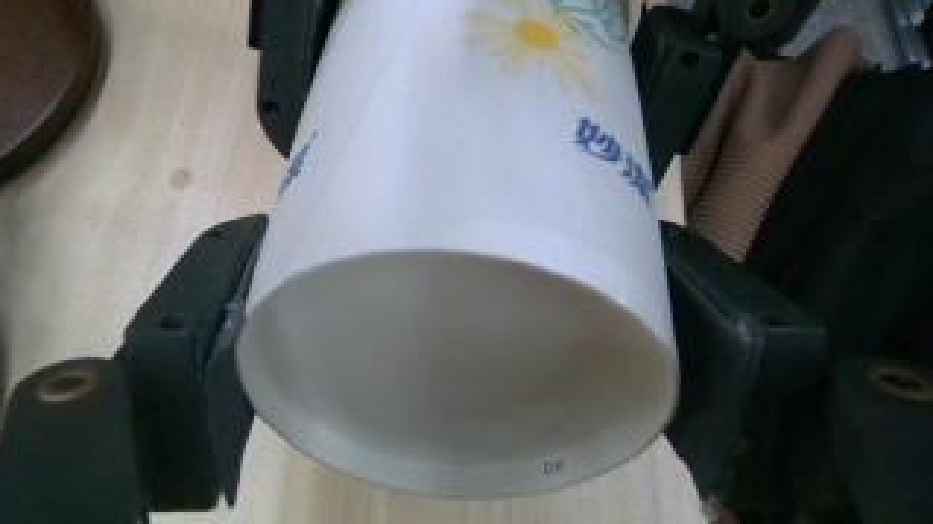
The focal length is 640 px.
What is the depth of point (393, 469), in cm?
7.9
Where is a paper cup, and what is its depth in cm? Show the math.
Position in the image: (457, 349)
Endpoints: (276, 212), (644, 161)
Size in the image = sqrt((644 - 276)**2 + (212 - 161)**2) = 372 px
Real size ~ 4.2 cm
Distance from the camera = focal length * real size / size in the image = 640 * 4.2 / 372 = 7.2 cm
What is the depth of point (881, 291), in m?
0.231
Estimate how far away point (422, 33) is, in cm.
7.6
